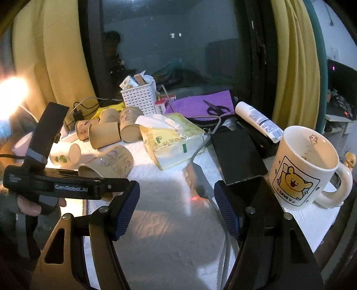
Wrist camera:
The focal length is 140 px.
depth of the black box at column 237, row 154

212 mm.

depth of the spot at column 222, row 236

130 mm.

depth of the tube at column 259, row 120

228 mm.

depth of the spot at column 235, row 186

174 mm.

